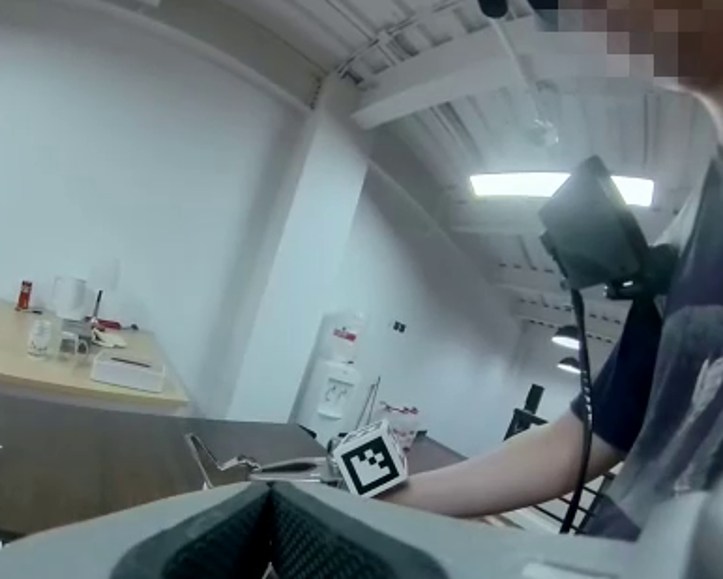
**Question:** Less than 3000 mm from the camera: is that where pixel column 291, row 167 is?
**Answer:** Yes.

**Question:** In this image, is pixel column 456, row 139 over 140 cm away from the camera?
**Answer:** Yes.

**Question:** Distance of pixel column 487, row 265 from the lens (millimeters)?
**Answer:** Depth: 4641 mm.

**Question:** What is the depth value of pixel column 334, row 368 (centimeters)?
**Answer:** It's 209.0 cm away.

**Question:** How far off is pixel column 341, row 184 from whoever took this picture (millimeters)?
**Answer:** 2034 mm, roughly.

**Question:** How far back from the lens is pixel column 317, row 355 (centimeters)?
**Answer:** The depth is 229.1 cm.

